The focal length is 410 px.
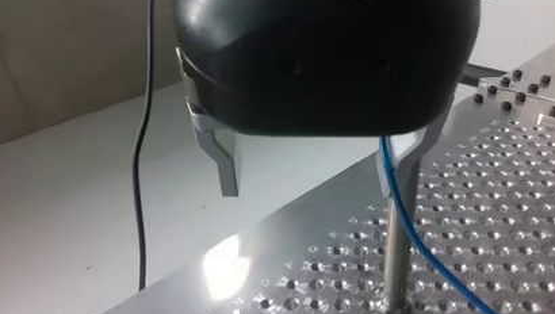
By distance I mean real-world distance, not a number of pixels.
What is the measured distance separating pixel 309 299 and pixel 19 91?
228.5 centimetres

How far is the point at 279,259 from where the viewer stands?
0.860ft

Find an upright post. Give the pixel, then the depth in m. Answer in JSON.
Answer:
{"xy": [394, 264], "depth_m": 0.202}

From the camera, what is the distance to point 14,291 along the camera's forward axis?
3.912ft

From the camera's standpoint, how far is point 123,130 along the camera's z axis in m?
2.058

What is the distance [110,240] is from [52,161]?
736 mm

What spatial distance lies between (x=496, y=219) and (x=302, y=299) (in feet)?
0.473

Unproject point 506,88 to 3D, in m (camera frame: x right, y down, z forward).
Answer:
(0.249, -0.074, 0.449)

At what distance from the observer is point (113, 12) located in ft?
7.335

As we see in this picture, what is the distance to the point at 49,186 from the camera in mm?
1681

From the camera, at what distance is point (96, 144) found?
1.961 metres

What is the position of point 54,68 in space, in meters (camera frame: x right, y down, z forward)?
(-1.140, -0.454, 2.140)

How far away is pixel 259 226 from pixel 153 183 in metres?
1.388

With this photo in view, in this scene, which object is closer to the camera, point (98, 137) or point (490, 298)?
point (490, 298)

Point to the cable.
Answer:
(402,218)

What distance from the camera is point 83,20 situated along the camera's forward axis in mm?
2154

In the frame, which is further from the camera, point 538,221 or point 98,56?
point 98,56

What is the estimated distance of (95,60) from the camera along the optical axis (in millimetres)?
2257

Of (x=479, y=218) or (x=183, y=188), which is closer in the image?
(x=479, y=218)
